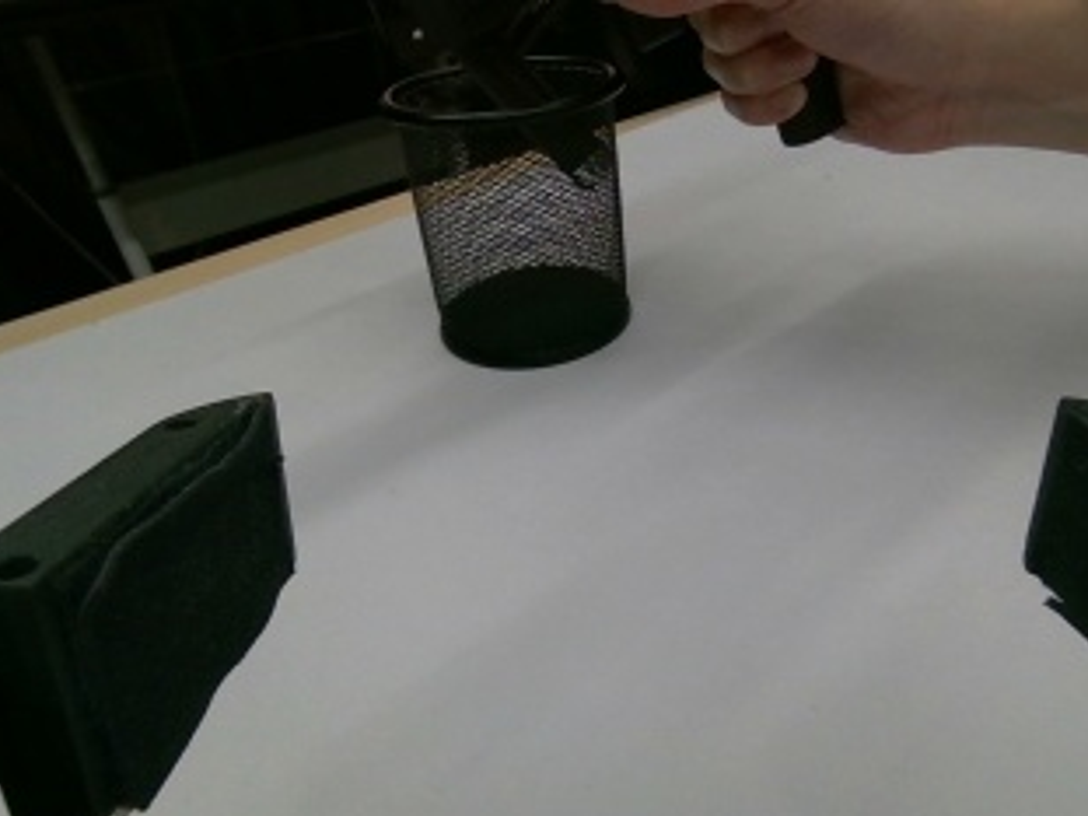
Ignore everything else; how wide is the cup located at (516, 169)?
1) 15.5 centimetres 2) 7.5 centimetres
2)

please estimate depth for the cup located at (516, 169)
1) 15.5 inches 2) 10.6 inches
2)

